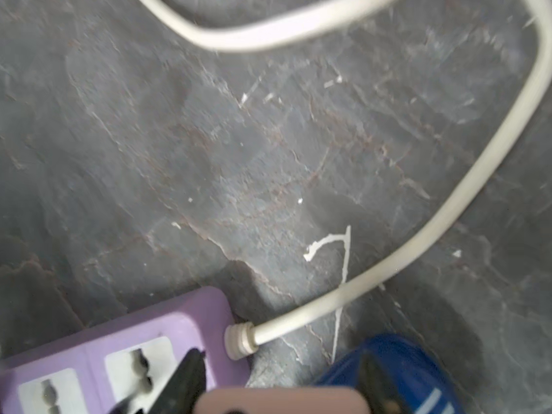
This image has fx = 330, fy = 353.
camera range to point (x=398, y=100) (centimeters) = 14
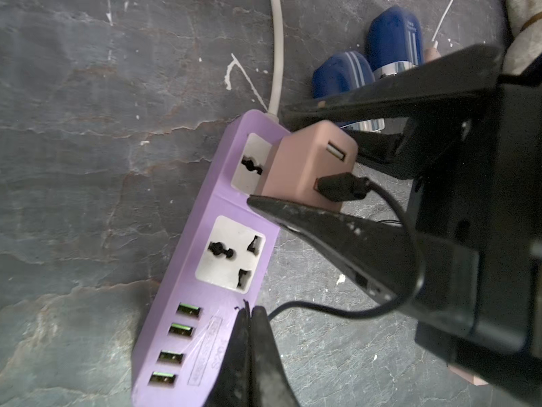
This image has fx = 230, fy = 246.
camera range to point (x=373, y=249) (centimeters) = 8
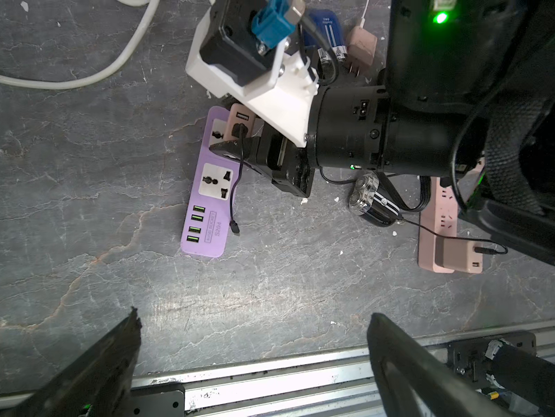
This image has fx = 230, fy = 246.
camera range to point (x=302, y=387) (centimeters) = 33
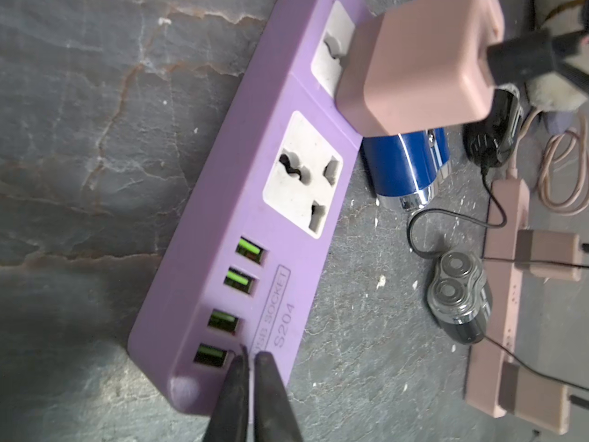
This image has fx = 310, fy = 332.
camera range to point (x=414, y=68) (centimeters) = 10
